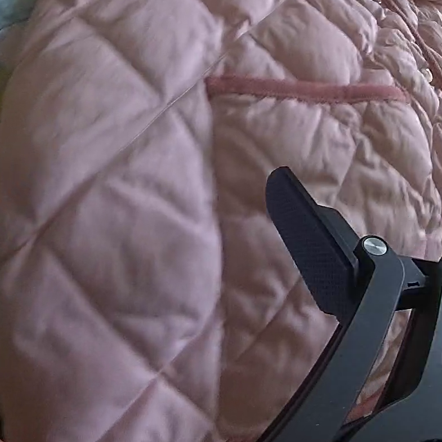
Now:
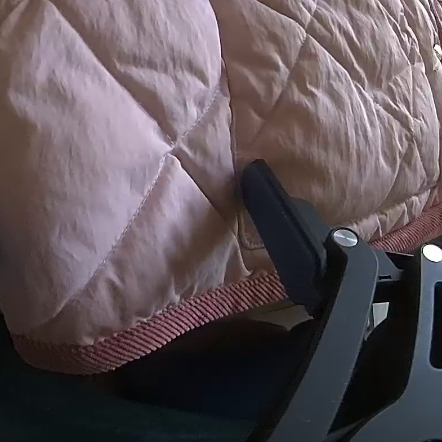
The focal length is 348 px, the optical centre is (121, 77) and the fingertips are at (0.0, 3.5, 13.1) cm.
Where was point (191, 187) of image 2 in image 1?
[171, 399]
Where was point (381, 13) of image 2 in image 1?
[403, 196]
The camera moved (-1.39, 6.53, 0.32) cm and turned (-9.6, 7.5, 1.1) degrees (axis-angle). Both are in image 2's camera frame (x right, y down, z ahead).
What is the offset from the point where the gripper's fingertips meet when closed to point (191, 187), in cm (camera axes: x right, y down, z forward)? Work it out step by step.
Same point in image 1: (171, 399)
Lens distortion: too large to triangulate
Depth by eye ~ 9.6 cm
Right of the camera ~ 2.0 cm
Down from the camera ~ 3.2 cm
Offset = (right, down, depth) - fingertips = (2.0, 3.2, 9.6) - (0.0, 3.5, 13.1) = (2.0, -0.3, -3.5) cm
Is that point where the fingertips would close? maybe
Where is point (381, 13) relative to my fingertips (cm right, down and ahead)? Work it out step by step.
Same point in image 1: (403, 196)
Lens distortion: too large to triangulate
Depth by eye ~ 14.3 cm
Right of the camera ~ 13.6 cm
Down from the camera ~ -3.3 cm
Offset = (right, down, depth) - fingertips = (13.6, -3.3, 14.3) - (0.0, 3.5, 13.1) = (13.6, -6.8, 1.2) cm
Is that point where the fingertips would close? no
